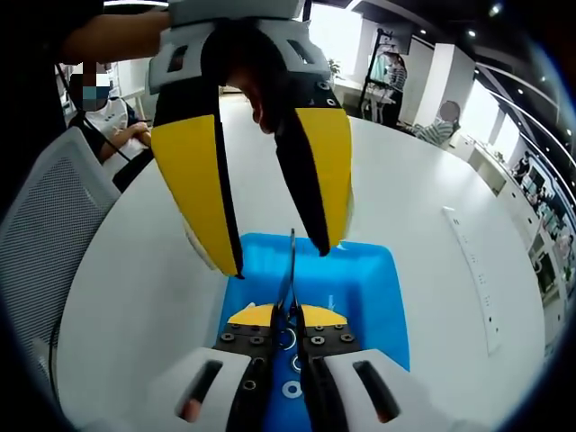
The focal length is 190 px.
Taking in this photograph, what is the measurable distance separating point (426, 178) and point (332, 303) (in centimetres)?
38.8

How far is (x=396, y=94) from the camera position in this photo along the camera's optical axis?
5.218ft

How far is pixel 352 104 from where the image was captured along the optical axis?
2.248 m

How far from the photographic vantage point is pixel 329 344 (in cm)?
6.7

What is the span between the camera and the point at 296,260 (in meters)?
0.151

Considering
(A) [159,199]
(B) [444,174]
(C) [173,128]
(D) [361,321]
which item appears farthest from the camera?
(B) [444,174]

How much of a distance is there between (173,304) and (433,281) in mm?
290

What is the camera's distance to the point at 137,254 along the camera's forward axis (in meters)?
0.161

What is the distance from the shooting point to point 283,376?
109mm

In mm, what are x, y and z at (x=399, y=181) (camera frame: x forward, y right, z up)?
(321, 214, 76)

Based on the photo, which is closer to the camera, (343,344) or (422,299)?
(343,344)

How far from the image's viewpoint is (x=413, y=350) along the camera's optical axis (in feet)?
0.407

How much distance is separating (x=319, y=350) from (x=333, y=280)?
0.357ft

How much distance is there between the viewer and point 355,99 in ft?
6.985

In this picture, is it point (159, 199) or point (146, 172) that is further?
point (146, 172)

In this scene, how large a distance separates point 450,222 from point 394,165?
0.179 metres

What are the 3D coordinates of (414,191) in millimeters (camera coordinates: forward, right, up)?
(307, 242, 56)
